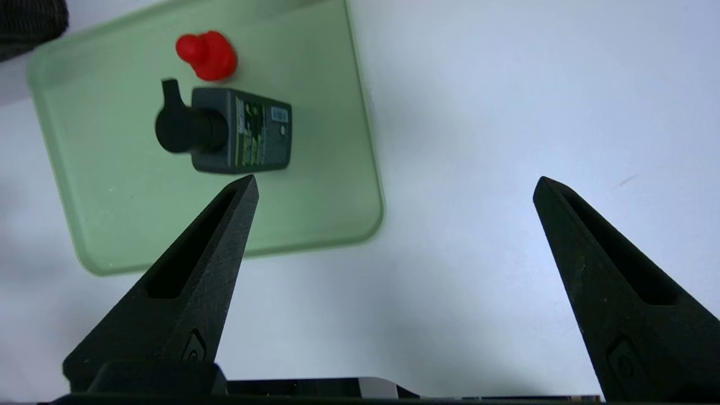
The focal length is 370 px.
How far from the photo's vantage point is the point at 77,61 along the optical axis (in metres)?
0.406

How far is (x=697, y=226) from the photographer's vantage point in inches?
11.35

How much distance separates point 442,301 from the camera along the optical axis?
1.137 ft

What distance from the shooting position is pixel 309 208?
14.33 inches

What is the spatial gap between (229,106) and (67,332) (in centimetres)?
43.0

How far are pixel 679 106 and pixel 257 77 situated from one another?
362mm

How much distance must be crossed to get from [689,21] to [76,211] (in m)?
0.632

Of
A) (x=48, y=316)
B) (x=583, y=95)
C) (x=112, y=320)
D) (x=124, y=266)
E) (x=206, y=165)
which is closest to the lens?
(x=112, y=320)

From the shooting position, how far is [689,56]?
0.275m

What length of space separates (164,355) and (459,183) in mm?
296

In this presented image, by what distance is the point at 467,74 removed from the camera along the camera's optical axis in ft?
1.030

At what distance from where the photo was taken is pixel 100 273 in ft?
1.434

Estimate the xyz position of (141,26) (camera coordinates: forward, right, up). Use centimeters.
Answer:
(37.9, -23.3, 18.7)

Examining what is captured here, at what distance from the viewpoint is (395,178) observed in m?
0.341

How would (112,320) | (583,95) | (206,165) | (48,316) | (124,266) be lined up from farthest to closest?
1. (48,316)
2. (124,266)
3. (583,95)
4. (206,165)
5. (112,320)

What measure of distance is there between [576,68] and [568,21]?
38 mm

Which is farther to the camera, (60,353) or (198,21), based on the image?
(60,353)

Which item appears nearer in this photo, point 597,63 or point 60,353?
point 597,63

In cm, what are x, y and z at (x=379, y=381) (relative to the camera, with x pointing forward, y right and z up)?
(37.9, 1.7, -18.4)

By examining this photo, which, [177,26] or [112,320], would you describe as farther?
[177,26]

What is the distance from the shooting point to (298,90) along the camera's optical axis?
350 millimetres

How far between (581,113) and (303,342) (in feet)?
1.122

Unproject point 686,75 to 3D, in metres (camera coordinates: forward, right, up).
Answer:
(0.277, 0.247, 0.099)
